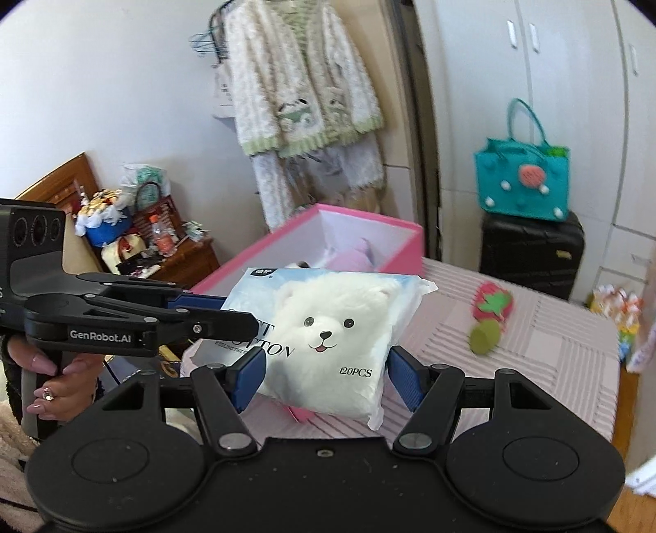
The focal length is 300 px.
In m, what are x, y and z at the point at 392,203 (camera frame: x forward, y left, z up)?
(1.410, -0.329, 0.393)

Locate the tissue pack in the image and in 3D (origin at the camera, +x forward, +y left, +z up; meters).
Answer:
(328,328), at (0.158, -0.002, -0.023)

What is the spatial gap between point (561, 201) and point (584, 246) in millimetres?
153

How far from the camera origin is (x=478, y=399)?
84 mm

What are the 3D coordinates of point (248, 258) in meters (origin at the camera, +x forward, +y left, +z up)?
(0.451, 0.114, 0.041)

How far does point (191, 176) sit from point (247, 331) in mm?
1447

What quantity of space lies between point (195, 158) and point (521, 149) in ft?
4.58

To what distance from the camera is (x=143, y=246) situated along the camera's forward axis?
110.9 cm

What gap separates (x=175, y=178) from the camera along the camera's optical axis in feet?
4.28

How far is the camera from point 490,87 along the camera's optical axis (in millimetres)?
729

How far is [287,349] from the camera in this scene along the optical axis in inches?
6.25

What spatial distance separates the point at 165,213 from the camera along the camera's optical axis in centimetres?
113.0

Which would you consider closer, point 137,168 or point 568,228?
point 568,228

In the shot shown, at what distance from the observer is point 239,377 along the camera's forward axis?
0.10 m

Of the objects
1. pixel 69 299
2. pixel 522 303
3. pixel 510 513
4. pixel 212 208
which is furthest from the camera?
pixel 212 208

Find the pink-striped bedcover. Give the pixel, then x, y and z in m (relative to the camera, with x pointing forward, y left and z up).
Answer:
(545, 340), at (0.336, -0.304, -0.077)

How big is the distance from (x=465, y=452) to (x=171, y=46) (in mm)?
1654

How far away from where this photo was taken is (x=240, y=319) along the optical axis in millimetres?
179

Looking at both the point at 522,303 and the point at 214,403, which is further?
the point at 522,303
